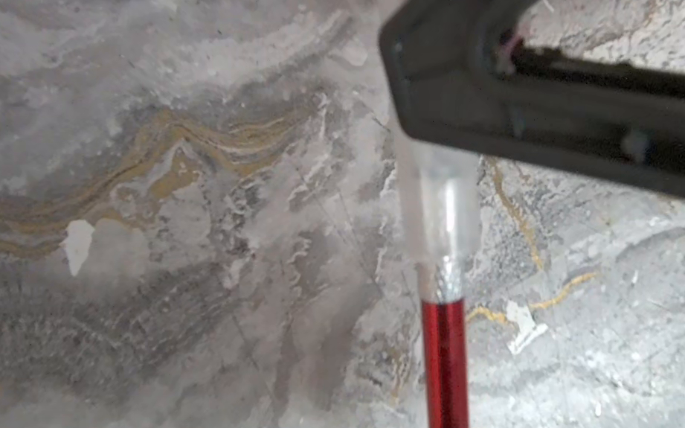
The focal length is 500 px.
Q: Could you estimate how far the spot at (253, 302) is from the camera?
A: Approximately 14.0 cm.
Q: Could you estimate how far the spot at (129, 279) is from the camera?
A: Approximately 14.3 cm.
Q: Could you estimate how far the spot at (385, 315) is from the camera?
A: Approximately 13.8 cm.
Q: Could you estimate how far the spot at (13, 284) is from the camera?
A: Approximately 14.5 cm.
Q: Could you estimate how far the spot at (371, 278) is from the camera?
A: Approximately 13.8 cm.
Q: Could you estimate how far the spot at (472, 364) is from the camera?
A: Approximately 13.7 cm.
